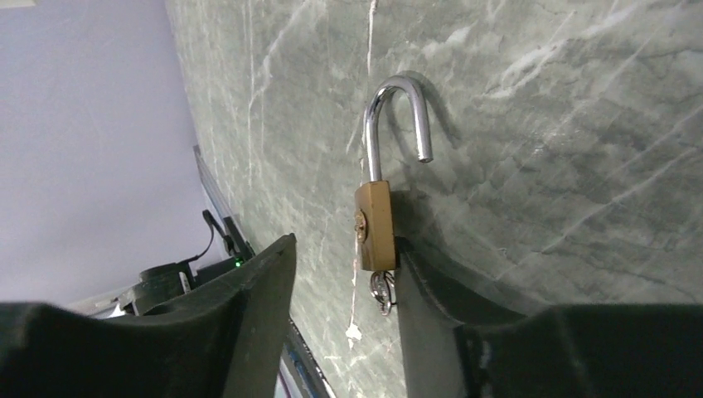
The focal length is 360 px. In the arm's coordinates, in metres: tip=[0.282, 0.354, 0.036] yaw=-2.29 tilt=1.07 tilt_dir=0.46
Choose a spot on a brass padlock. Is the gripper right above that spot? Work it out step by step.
Brass padlock: at (374, 235)
Where the gripper would land: (387, 227)
Offset right in the image ≈ 0.022 m (as if seen from straight overhead; perspective puts the point's pixel left of the landing spot)
Offset up in the image ≈ 0.016 m (as if seen from straight overhead; perspective puts the point's pixel below the landing spot)
Image right, in the arm's axes = (cos(yaw), sin(yaw)) = (cos(-2.29), sin(-2.29)) = (-0.659, -0.752)
Image up, in the arm's axes = (-sin(yaw), cos(yaw)) = (0.752, -0.659)
Move = offset right × image right + offset up × image up = 0.022 × (-0.659, -0.752) + 0.016 × (0.752, -0.659) = (-0.002, -0.027) m
Target = tip + move = (0.282, 0.354) + (-0.002, -0.027) = (0.280, 0.327) m
Length of the move = √((-0.002)² + (-0.027)²) = 0.027 m
Lined up (within 0.02 m)? 0.027 ≥ 0.02, so no
